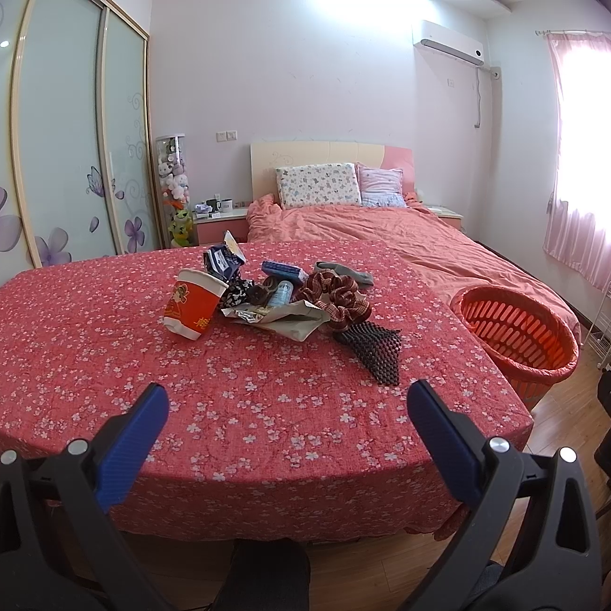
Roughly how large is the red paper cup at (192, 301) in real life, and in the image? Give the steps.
True size ≈ 8.5 cm
Endpoints: (177, 334), (206, 272)
Apparent size = √((206 − 177)² + (334 − 272)²) = 68 px
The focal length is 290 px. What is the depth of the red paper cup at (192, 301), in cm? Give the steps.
Distance = focal length × true size / apparent size = 290 × 8.5 / 68 = 36.2 cm
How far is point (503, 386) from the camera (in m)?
0.264
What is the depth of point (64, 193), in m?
0.997
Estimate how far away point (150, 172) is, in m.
2.047
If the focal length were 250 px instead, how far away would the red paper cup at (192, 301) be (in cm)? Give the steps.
Distance = focal length × true size / apparent size = 250 × 8.5 / 68 = 31.2 cm
